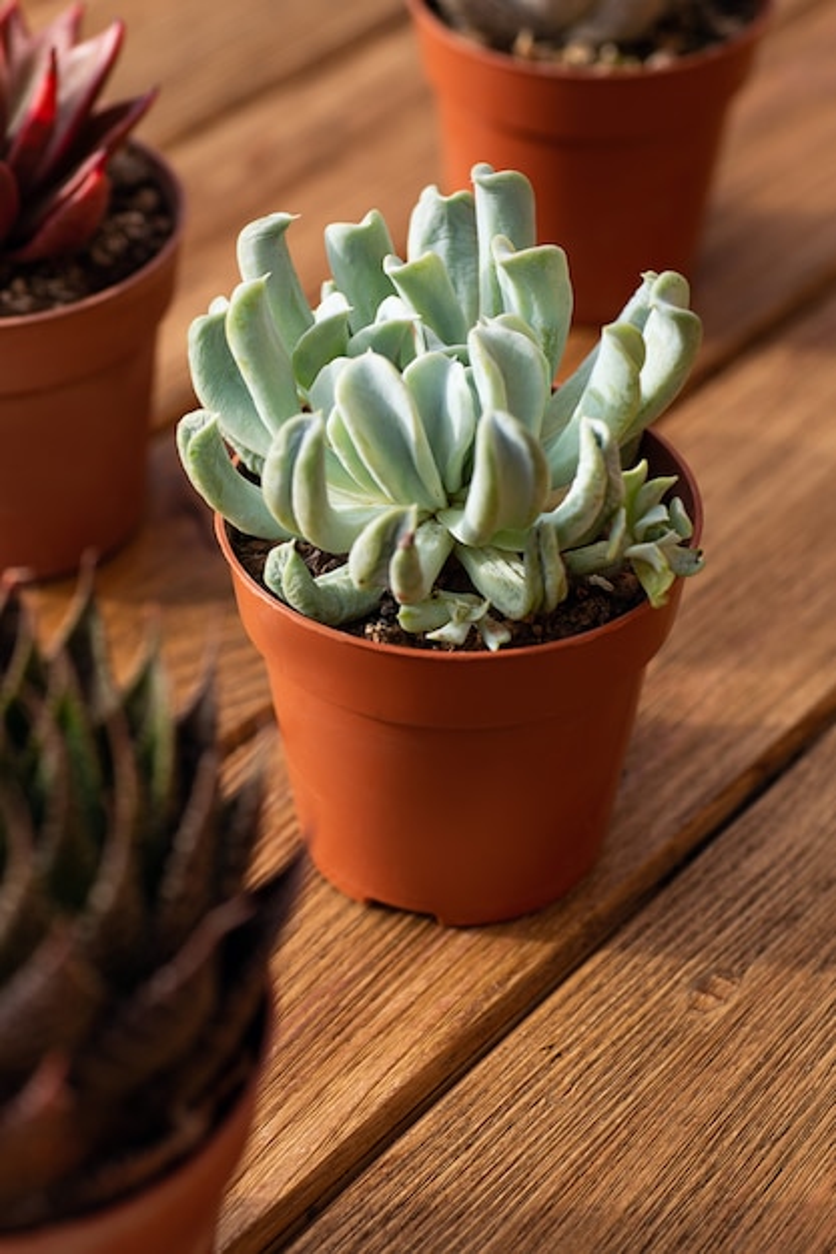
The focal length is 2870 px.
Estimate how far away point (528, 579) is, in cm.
34.8
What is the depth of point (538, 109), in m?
0.47
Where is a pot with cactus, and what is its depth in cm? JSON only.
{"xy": [444, 537], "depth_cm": 35.3}
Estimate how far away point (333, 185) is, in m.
0.52
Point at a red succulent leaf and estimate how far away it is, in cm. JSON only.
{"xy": [81, 91], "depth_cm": 42.7}
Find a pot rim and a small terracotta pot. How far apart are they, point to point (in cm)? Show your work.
Pot rim: at (472, 654), depth ~ 34.9 cm
Small terracotta pot: at (456, 750), depth ~ 36.2 cm
Offset in the image plane ~ 1.2 cm
Depth offset = 36.2 - 34.9 = 1.3 cm
Total distance = sqrt(offset in the image plane**2 + depth offset**2) = sqrt(1.2**2 + 1.3**2) = 1.8 cm
